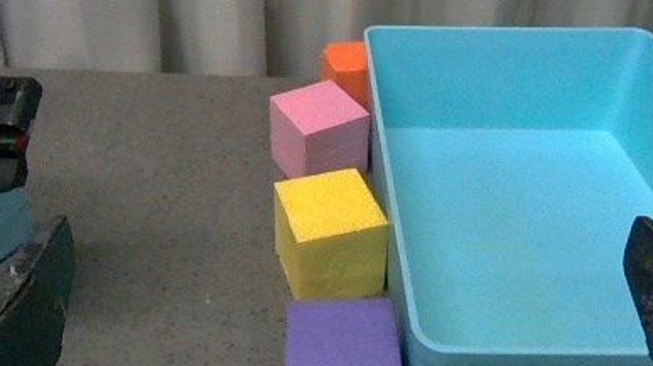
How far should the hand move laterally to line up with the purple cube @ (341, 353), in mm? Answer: 22 mm to the right.
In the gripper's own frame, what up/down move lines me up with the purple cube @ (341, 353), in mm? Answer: 214 mm down.
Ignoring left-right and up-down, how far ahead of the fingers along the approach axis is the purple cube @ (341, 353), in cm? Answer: 14.6 cm.
